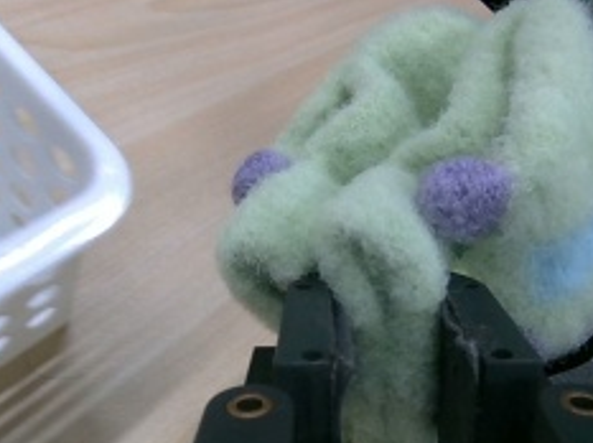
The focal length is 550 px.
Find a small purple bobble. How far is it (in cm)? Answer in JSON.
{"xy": [464, 194], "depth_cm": 8.7}
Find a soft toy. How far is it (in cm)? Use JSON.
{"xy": [426, 179], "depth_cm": 9.0}
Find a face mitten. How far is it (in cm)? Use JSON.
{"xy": [377, 100], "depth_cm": 10.7}
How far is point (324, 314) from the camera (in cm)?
8.3
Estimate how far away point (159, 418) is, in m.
0.183
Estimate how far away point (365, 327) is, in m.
0.092
